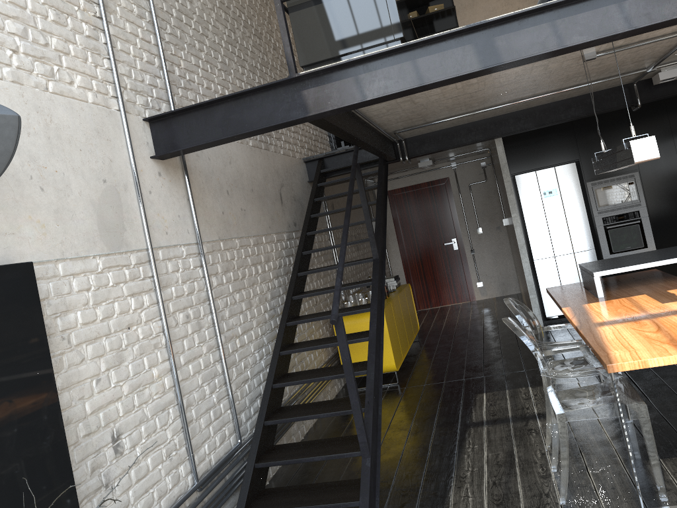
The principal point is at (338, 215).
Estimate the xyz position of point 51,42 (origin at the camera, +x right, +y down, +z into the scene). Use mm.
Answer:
(-1389, -838, 2830)

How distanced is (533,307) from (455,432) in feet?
10.4

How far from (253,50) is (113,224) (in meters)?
3.23

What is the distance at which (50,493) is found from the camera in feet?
7.01

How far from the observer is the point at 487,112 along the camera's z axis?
5775 mm

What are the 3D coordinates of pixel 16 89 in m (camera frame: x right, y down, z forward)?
(-1.39, -0.55, 2.53)

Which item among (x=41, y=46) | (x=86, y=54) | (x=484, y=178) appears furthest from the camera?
(x=484, y=178)

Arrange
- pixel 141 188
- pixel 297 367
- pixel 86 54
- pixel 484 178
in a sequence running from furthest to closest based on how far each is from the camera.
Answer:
pixel 484 178 → pixel 297 367 → pixel 141 188 → pixel 86 54

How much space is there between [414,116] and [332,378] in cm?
246

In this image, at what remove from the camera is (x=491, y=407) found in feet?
15.3

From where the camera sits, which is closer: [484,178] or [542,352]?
[542,352]

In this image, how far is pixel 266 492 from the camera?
341cm

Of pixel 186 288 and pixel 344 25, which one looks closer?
pixel 344 25

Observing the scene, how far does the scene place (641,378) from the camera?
4579mm

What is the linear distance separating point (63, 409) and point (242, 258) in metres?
2.14

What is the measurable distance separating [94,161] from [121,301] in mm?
717

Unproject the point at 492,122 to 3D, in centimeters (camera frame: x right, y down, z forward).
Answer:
(162, -98, 616)

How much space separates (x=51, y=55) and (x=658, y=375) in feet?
15.5

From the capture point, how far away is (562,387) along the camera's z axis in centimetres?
476

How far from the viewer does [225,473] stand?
3.46 m

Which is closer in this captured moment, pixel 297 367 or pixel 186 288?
pixel 186 288

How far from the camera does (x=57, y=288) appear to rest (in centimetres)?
252

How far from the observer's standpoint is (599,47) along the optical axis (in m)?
4.04
